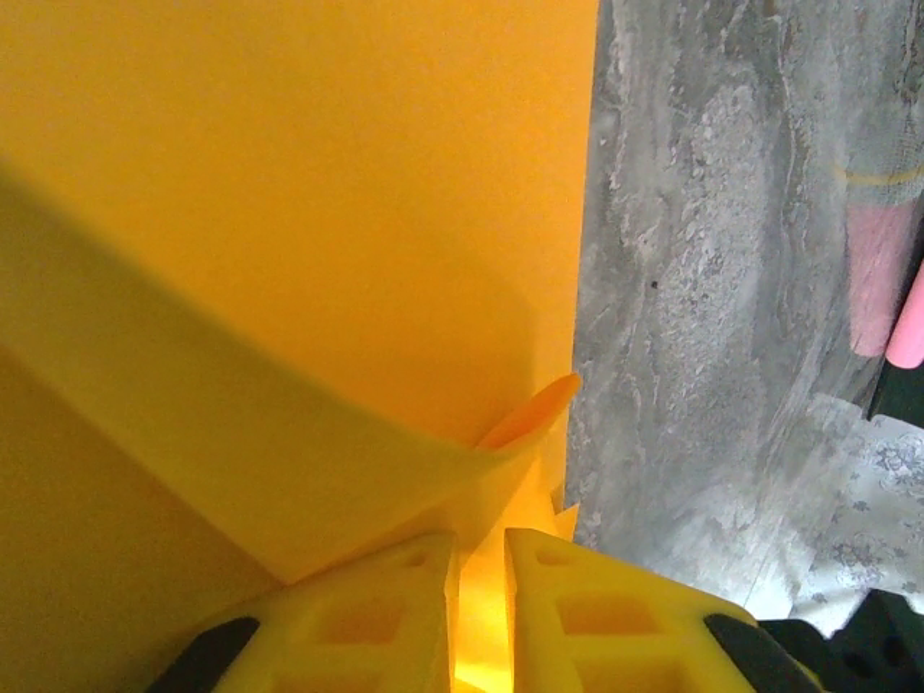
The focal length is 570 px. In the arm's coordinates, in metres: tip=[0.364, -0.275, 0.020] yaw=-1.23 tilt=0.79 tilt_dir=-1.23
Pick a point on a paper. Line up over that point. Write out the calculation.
Paper: pixel (289, 260)
Going straight down, the gripper lands at: (470, 555)
Gap right in the picture ≈ -0.024 m
Gap up in the picture ≈ 0.056 m
Picture right, in the arm's axes = (cos(yaw), sin(yaw)) = (cos(-1.23), sin(-1.23)) = (0.334, -0.942)
Picture up, in the arm's axes = (-sin(yaw), cos(yaw)) = (0.942, 0.334)
Move = gap right × picture right + gap up × picture up = -0.024 × (0.334, -0.942) + 0.056 × (0.942, 0.334) = (0.045, 0.041) m
Target = tip + move = (0.364, -0.275) + (0.045, 0.041) = (0.409, -0.234) m
Length of the move = √(0.045² + 0.041²) = 0.061 m
Lined up to begin with (within 0.02 m)? 0.061 ≥ 0.02, so no
